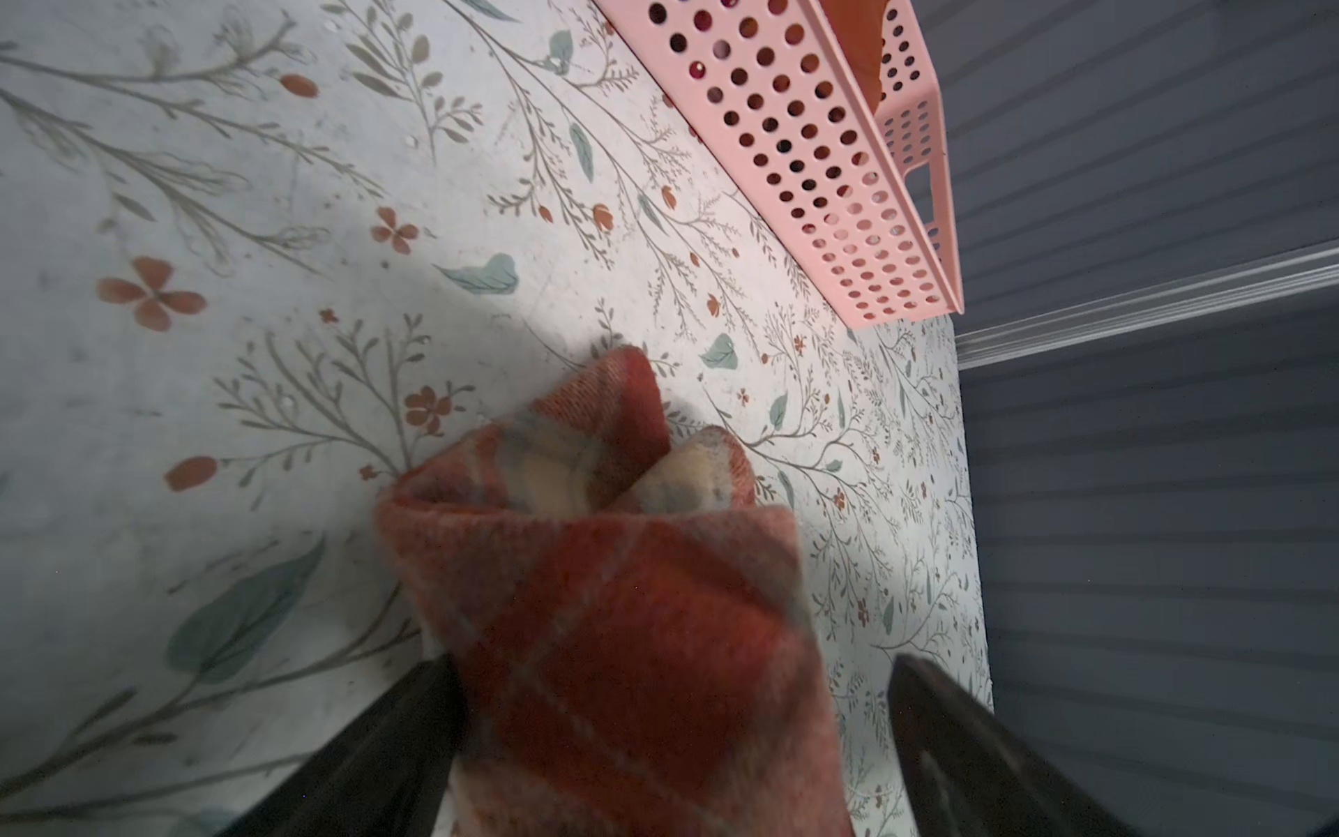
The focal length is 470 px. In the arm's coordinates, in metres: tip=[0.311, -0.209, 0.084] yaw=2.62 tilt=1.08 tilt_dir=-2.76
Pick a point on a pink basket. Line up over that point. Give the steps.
Pink basket: at (746, 62)
Spot straight below the gripper: (496, 649)
Gap right in the image ≈ 0.073 m
Gap up in the image ≈ 0.239 m
Image right, in the arm's axes = (cos(yaw), sin(yaw)) = (cos(2.62), sin(2.62)) = (-0.867, 0.498)
Image up, in the arm's axes = (-sin(yaw), cos(yaw)) = (-0.498, -0.867)
Move = gap right * image right + gap up * image up = 0.073 * (-0.867, 0.498) + 0.239 * (-0.498, -0.867) = (-0.182, -0.171) m
New position = tip + move = (0.311, -0.209) + (-0.182, -0.171) = (0.129, -0.380) m
Distance to move = sqrt((-0.182)^2 + (-0.171)^2) = 0.250 m
Lined up before moving (within 0.02 m)? 0.250 >= 0.02, so no
